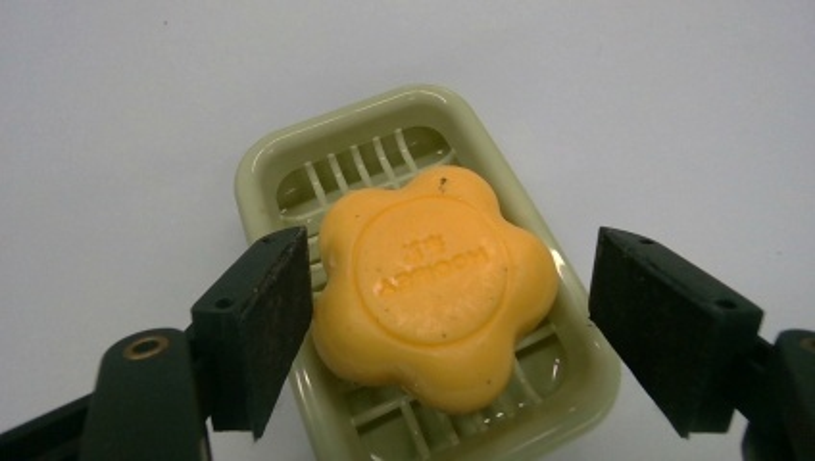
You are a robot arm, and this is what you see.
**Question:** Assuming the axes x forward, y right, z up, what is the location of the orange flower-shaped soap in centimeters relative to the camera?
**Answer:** (10.0, 0.7, -1.3)

